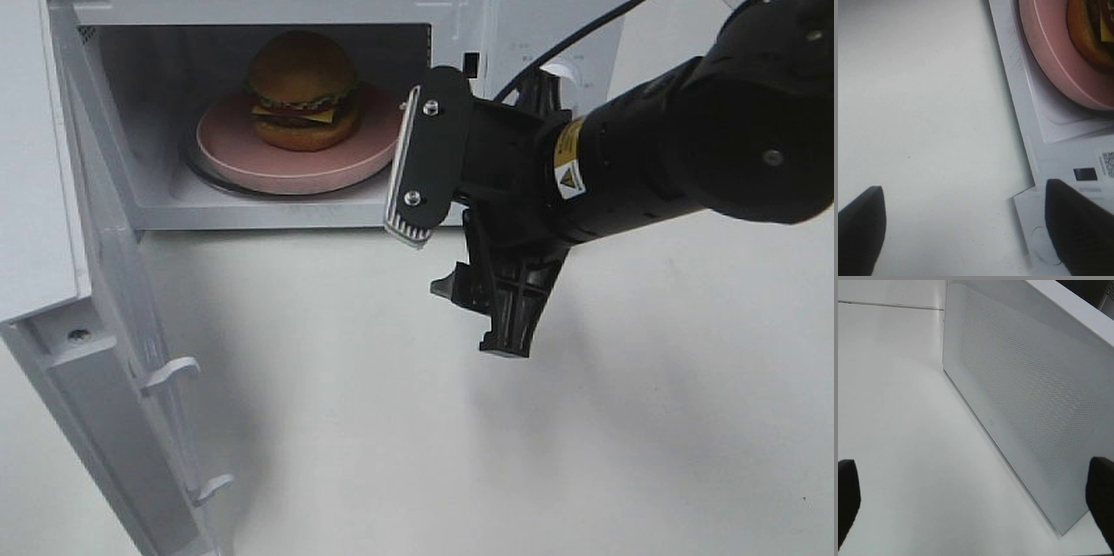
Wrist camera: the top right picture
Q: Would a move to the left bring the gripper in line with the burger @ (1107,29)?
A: no
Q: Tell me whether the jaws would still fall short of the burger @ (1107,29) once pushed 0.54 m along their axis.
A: no
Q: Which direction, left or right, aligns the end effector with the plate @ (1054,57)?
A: Going by the photo, right.
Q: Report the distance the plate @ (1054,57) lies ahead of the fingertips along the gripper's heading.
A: Approx. 17.1 cm.
